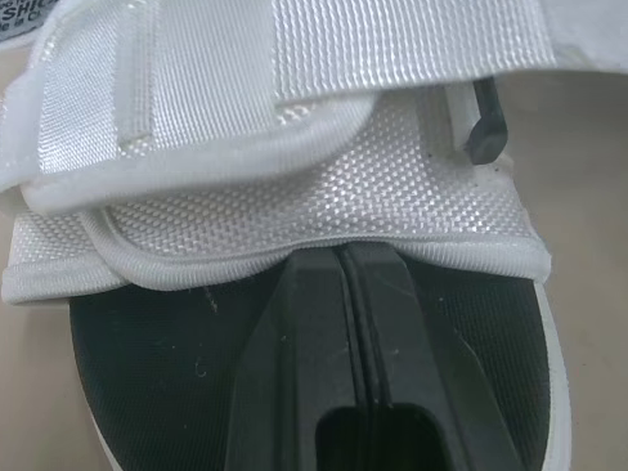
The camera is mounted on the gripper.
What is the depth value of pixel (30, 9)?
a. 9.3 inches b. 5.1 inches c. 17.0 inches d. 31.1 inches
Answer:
b
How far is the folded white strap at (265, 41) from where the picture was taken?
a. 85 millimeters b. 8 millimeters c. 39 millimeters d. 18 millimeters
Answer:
a
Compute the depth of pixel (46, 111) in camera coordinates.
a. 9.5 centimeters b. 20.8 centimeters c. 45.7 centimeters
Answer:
a
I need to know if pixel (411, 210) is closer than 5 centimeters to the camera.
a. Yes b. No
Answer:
b
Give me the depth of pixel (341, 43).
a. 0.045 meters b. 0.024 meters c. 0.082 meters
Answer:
c
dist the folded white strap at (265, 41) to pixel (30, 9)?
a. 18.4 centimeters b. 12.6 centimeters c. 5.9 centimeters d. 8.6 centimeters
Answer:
d
